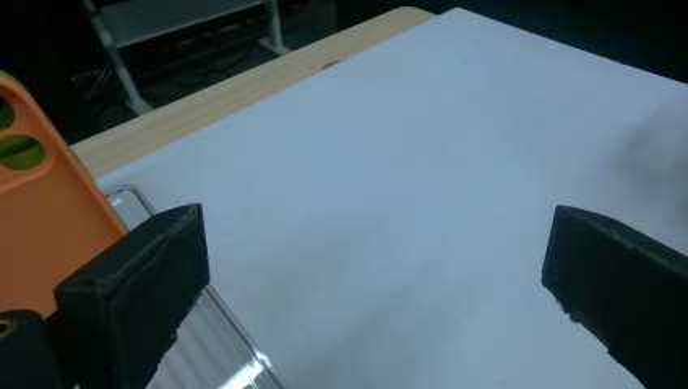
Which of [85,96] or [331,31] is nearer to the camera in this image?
[85,96]

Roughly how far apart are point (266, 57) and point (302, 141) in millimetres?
1646

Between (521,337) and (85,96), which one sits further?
(85,96)

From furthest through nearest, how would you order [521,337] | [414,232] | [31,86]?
1. [31,86]
2. [414,232]
3. [521,337]

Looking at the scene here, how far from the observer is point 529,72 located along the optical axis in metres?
0.426

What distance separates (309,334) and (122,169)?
0.227m

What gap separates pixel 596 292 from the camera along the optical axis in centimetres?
7.6

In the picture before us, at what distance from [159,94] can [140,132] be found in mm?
1406

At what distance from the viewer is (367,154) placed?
0.329m

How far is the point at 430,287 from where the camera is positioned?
0.242 metres

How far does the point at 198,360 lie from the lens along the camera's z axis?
208 millimetres

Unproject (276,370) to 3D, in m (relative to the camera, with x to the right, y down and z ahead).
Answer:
(-0.040, 0.103, 0.207)

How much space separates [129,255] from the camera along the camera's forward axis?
0.063m

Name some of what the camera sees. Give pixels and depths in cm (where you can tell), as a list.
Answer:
- clear ribbed tray (206, 347)
- orange case (41, 219): 17.0 cm

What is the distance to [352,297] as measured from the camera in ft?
0.776

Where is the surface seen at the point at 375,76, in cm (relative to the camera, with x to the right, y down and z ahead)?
(3.7, -13.9, 41.6)

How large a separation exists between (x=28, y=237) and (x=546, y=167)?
1.223 ft

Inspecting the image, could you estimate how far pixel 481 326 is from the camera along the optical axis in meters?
0.225
